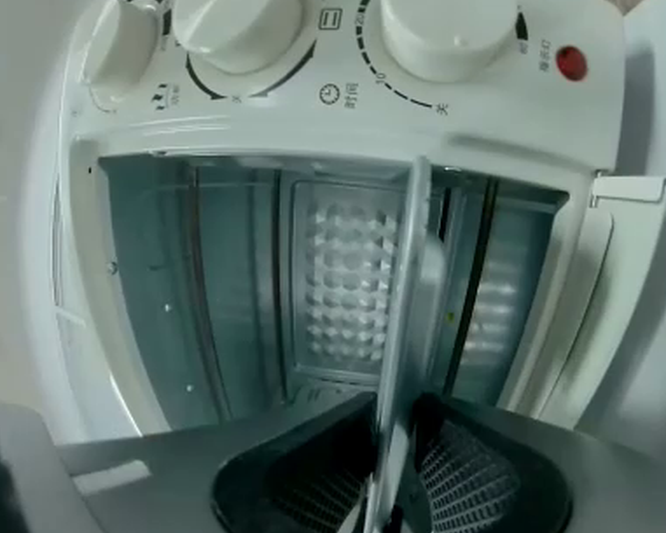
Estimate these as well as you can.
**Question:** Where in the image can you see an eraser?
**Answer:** Not in the image.

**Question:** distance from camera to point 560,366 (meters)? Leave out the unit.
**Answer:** 0.070

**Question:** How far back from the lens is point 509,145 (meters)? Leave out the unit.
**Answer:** 0.065

